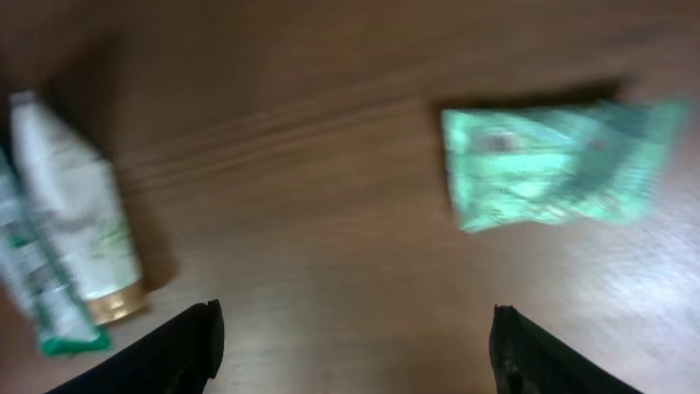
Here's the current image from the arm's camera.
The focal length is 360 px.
what's the side-to-side gap from the fingers to the teal plastic packet at <552, 164>
Options: 125 mm to the right | 125 mm to the left
125 mm to the right
i need the depth for the teal plastic packet at <552, 164>
Options: 391 mm | 1282 mm | 708 mm | 216 mm
216 mm
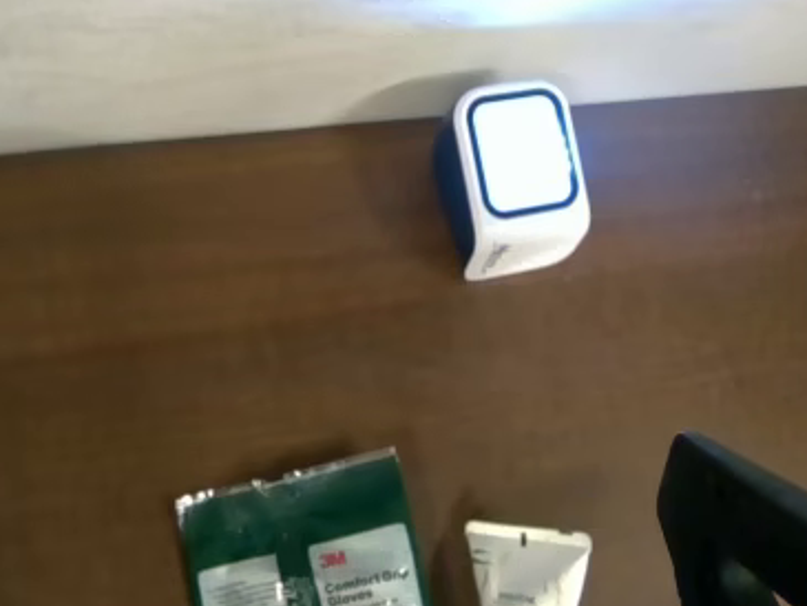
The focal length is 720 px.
what's the side-to-side gap from the fingers to the green packet
Give it in mm.
8 mm to the left
i need the depth for the green packet
Options: 290 mm | 436 mm
436 mm
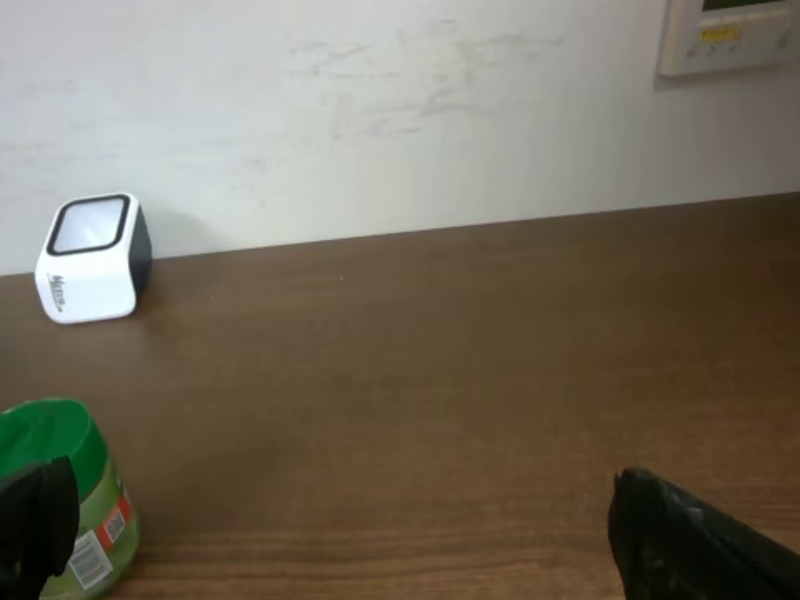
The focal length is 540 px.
what's the side-to-side gap from the fingers to the small barcode label at <90, 565>
Options: 113 mm to the left | 113 mm to the right
113 mm to the left
i need the depth for the small round green-lidded jar
Options: 547 mm | 257 mm | 121 mm
257 mm
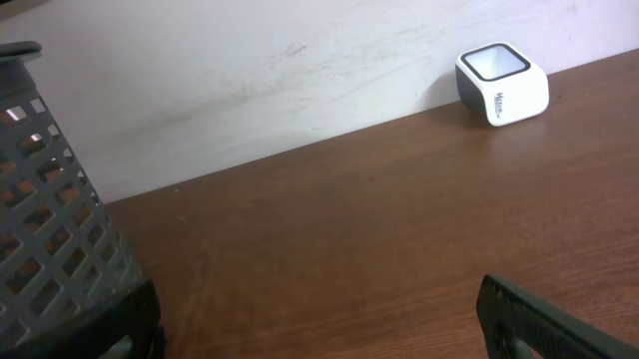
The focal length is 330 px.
what's the side-to-side gap from the fingers to the grey basket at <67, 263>
Options: 209 mm to the right | 209 mm to the left
209 mm to the left
i need the depth for the grey basket
Options: 461 mm | 264 mm
264 mm
